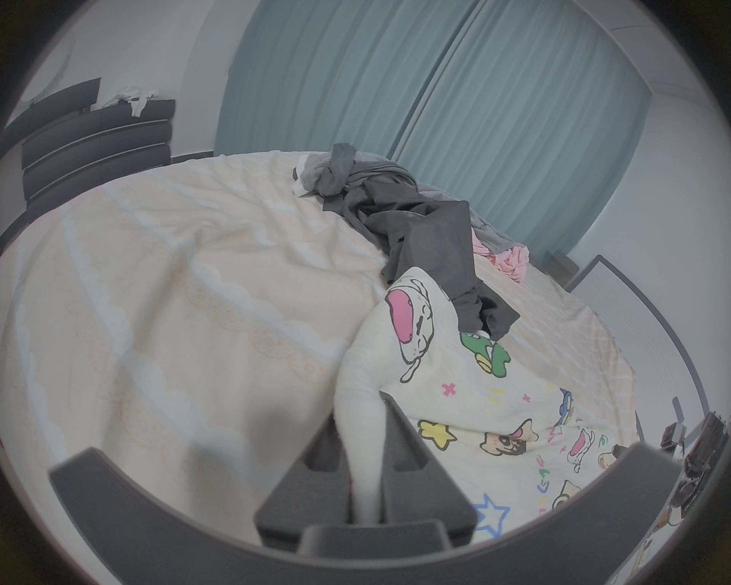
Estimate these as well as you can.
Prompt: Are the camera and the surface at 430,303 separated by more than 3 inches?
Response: yes

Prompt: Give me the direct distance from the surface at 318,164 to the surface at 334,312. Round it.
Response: 11 inches

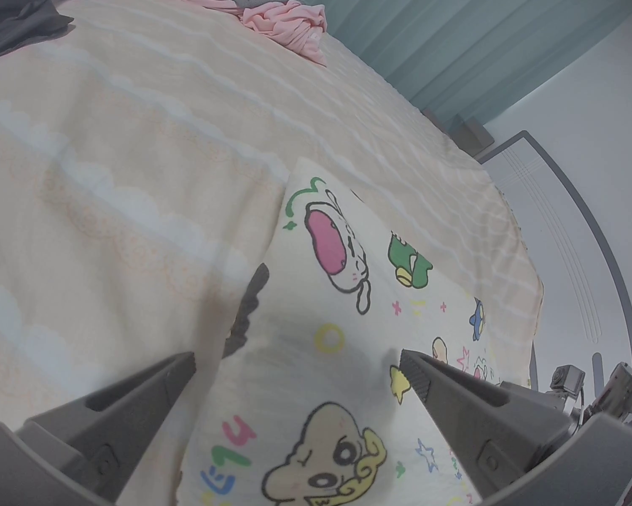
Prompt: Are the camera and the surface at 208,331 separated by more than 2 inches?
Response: yes

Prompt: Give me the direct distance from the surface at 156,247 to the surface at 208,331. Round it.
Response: 2 inches

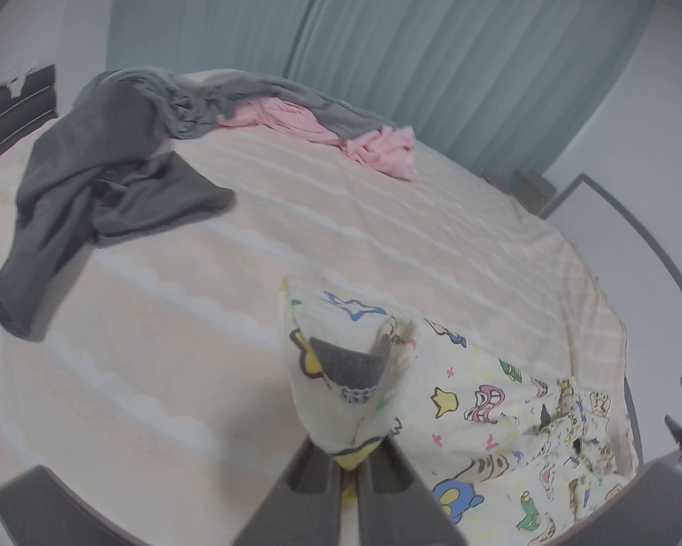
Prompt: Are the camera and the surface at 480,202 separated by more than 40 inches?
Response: no

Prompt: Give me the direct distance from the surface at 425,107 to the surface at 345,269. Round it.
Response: 54 inches

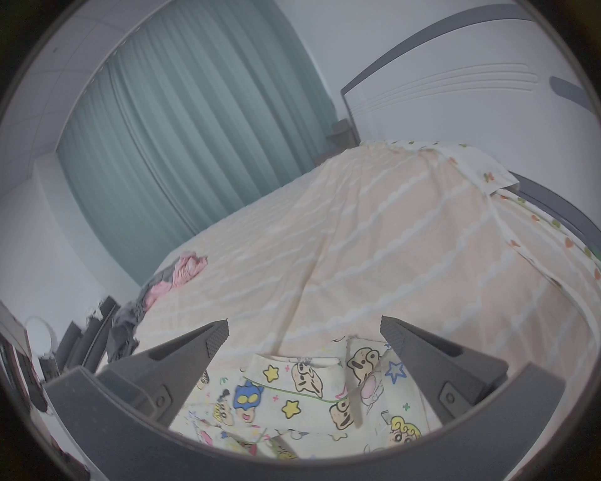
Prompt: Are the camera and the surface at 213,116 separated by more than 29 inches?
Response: yes

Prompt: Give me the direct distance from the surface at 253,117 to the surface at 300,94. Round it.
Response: 18 inches

